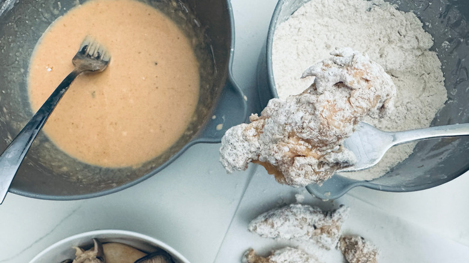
(1) Please report the distance between the lens and point (384, 55). Round it. Use a full sentence.
Solution: Point (384, 55) has a depth from the camera of 17 inches.
(2) Work out which of the flour-coated food piece located at (312, 121) and the fork tines located at (94, 49) is closer to the camera. Use a full sentence.
Solution: Between the flour-coated food piece located at (312, 121) and the fork tines located at (94, 49), the lens is nearest to the flour-coated food piece.
(3) The fork tines located at (94, 49) and the flour-coated food piece located at (312, 121): distance? Round it. Use a full sentence.
Solution: The distance from the fork tines located at (94, 49) to the flour-coated food piece located at (312, 121) is 8 inches.
